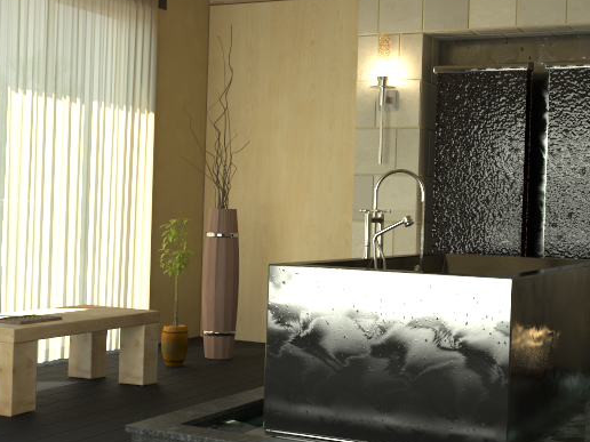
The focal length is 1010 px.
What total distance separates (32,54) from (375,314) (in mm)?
3004

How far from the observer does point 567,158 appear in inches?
240

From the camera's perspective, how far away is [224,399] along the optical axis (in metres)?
4.79

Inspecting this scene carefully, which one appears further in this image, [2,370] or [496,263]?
[496,263]

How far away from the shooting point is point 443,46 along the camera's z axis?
6776mm

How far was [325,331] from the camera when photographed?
4180 mm

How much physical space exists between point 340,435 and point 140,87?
11.6ft

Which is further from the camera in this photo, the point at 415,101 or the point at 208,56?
the point at 208,56

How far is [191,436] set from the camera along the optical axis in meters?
4.01

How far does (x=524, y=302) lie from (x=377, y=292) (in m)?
0.58

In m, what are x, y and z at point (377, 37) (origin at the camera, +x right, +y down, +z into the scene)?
(0.55, -1.21, 6.67)

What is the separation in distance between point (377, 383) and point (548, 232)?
97.6 inches

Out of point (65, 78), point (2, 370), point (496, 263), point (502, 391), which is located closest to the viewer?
point (502, 391)

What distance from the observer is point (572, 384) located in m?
4.75

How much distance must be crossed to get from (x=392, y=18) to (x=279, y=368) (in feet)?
10.3

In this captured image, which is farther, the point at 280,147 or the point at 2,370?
the point at 280,147

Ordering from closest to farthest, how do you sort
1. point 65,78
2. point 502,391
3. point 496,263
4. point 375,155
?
point 502,391 < point 496,263 < point 65,78 < point 375,155

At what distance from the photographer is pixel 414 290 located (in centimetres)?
399

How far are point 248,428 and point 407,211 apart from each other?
8.20ft

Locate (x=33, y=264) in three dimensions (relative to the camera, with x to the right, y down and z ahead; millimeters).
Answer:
(-1542, 257, 6056)

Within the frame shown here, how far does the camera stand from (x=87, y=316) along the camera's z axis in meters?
5.23

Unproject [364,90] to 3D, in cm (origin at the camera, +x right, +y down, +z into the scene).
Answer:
(46, -86, 672)

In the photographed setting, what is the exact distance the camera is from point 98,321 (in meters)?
5.18
